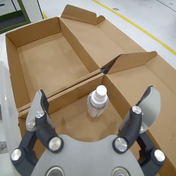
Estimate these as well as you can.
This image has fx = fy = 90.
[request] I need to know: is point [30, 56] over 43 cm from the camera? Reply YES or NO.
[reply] NO.
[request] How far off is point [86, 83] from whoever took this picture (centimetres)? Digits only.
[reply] 21.2
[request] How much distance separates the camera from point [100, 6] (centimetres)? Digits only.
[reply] 197.5
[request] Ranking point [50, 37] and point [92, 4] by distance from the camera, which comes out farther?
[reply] point [92, 4]
